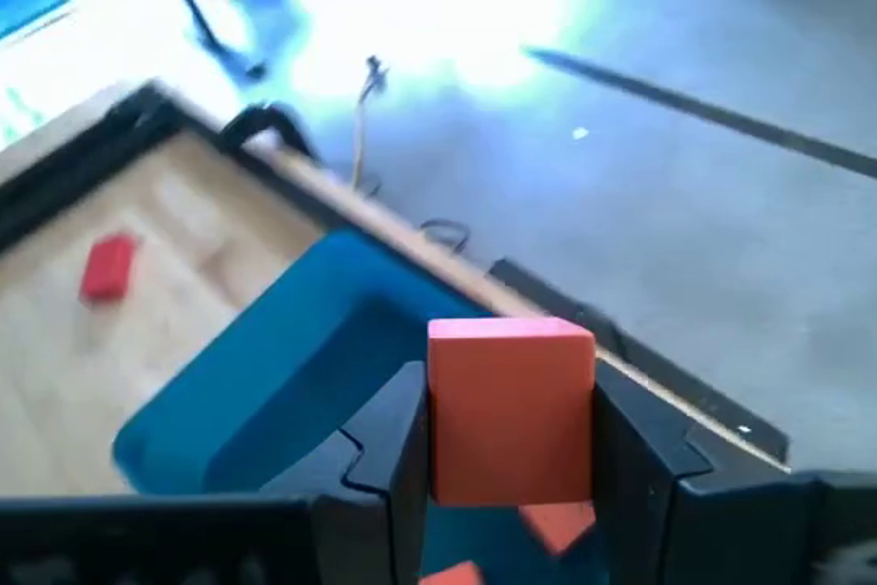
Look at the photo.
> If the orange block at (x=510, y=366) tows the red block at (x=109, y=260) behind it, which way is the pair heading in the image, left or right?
Right.
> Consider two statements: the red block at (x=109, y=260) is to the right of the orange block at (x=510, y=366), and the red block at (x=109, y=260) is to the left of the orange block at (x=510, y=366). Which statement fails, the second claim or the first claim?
The first claim.
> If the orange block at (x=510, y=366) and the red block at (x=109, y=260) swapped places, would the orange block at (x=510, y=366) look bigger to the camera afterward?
No.
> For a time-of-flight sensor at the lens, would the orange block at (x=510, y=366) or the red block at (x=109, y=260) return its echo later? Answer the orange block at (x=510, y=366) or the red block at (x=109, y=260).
The red block.
